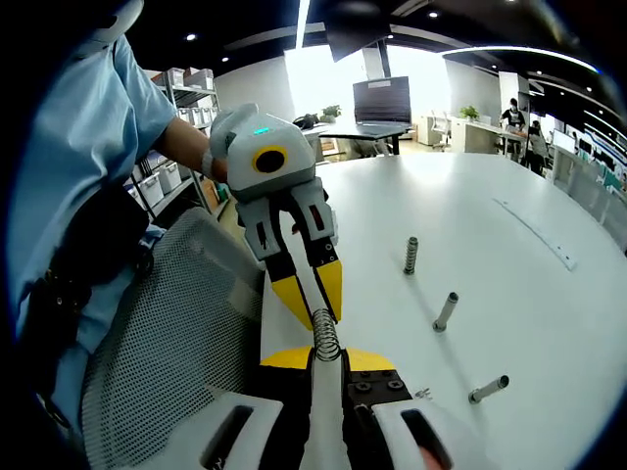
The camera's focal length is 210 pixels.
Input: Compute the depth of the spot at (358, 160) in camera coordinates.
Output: 75.8 centimetres
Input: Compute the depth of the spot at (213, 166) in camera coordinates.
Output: 21.7 centimetres
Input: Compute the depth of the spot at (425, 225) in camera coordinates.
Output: 36.3 centimetres
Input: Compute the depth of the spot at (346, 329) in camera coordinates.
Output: 23.0 centimetres
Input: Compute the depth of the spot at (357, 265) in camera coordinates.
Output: 31.1 centimetres
